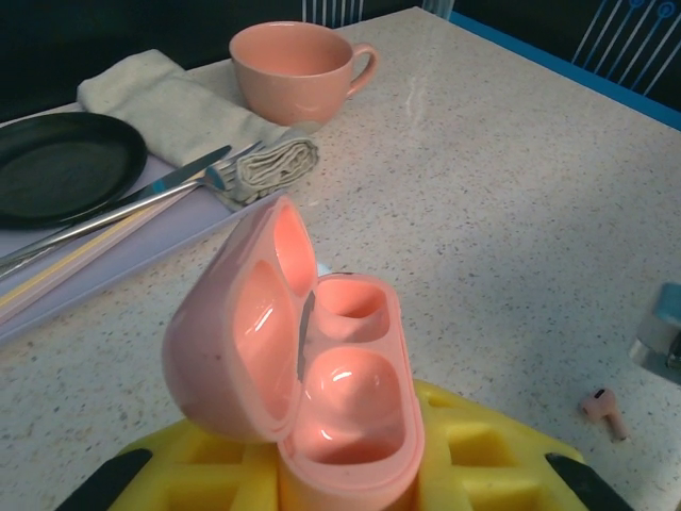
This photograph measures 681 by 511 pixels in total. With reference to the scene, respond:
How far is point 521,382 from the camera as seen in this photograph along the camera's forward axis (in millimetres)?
274

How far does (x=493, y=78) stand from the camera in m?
0.55

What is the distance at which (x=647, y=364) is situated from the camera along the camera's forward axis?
144 mm

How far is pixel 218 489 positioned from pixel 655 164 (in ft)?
1.80

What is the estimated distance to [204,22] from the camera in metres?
0.48

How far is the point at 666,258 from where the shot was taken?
1.174 ft

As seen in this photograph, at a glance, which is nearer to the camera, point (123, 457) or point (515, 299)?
point (123, 457)

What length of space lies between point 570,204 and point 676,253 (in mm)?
95

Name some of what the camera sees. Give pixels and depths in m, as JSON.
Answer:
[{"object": "glossy salmon-pink charging case", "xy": [318, 361], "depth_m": 0.072}]

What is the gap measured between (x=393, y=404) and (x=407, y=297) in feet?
0.81

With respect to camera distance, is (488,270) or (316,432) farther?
(488,270)

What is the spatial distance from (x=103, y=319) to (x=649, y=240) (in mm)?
454

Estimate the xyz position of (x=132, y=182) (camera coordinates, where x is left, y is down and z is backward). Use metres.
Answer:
(0.171, -0.059, -0.338)

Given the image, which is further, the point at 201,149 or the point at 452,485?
the point at 201,149

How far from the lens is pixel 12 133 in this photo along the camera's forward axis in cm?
35.7

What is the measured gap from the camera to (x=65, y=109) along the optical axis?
42.7 centimetres

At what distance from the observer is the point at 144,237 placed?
32.1 cm

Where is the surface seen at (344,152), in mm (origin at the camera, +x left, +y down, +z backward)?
(-4, -103, -417)
